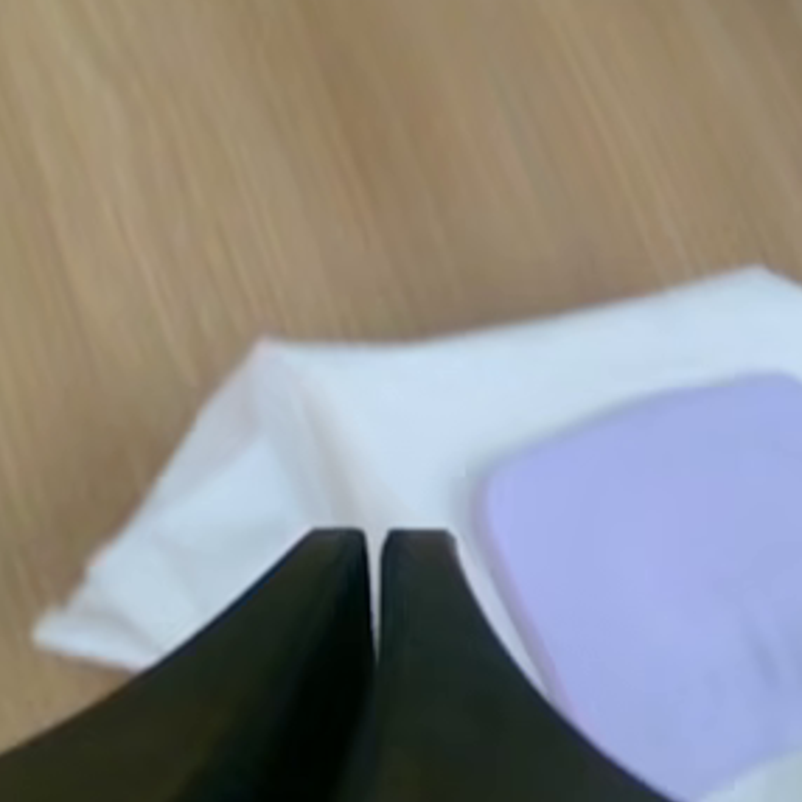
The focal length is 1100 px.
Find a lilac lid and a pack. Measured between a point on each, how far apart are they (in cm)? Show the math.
Lilac lid: at (705, 567), depth ≈ 20.8 cm
Pack: at (329, 458), depth ≈ 19.7 cm
Gap across the image ≈ 7.3 cm
Depth gap = 20.8 - 19.7 = 1.1 cm
Total distance = √(gap across the image² + depth gap²) = √(7.3² + 1.1²) = 7.4 cm
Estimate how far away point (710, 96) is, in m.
0.425
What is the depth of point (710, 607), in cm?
20.4
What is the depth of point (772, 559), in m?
0.218
